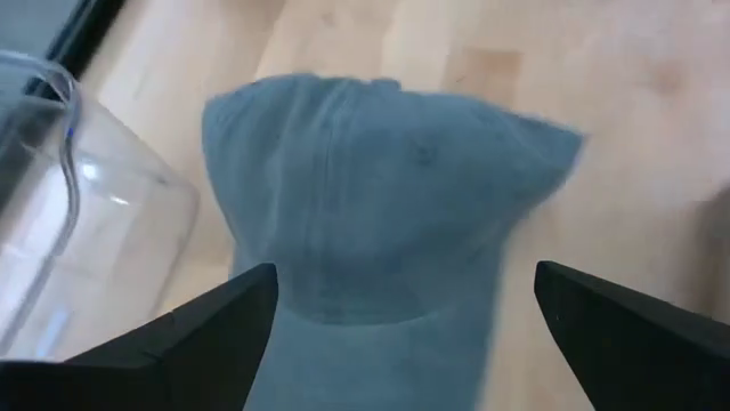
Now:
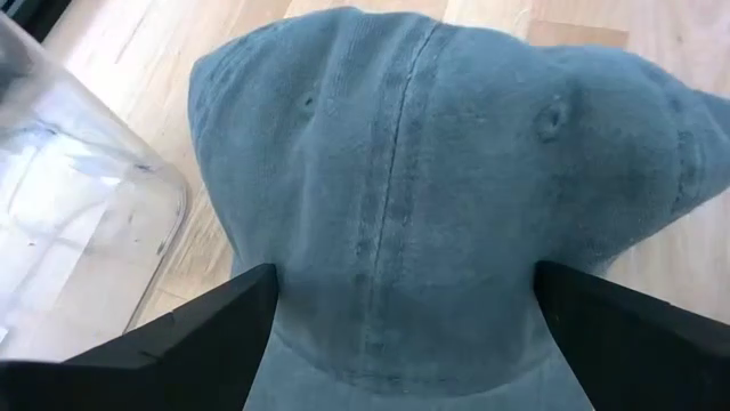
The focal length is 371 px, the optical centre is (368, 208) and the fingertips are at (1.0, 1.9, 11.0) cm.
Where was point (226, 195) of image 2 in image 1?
[226, 198]
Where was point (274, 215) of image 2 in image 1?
[257, 212]
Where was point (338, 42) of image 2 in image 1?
[297, 98]
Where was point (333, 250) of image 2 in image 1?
[291, 233]
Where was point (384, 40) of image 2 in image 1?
[324, 99]
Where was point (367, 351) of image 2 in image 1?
[318, 297]
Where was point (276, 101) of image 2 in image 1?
[258, 135]
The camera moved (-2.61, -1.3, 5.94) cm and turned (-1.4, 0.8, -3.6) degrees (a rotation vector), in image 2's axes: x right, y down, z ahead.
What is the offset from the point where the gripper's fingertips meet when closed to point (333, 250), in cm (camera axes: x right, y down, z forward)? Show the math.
Same point in image 1: (291, 233)
Lens distortion: small
Corrected for the turn = (291, 233) rotated by (1.4, -0.8, 3.6) degrees = (285, 219)
Shift in x = 285 - 333 = -48 px
Pixels from centre = 285 - 368 = -83 px
Depth = (focal length * move right - pixels from centre * move ahead) / shift = (371 * (-2.61) - (-83) * 5.94) / (-48) = (-968.31 - (-493.02)) / (-48) = -475.29 / (-48) = 9.9 cm
Right of the camera = (x - centre x) * depth / focal length = (333 - 368) * 9.9 / 371 = -0.9 cm
Down from the camera = (y - centre y) * depth / focal length = (250 - 208) * 9.9 / 371 = 1.1 cm
Offset = (right, down, depth) - fingertips = (-0.9, 1.1, 9.9) - (1.0, 1.9, 11.0) = (-1.9, -0.8, -1.1) cm
Between the fingers? maybe
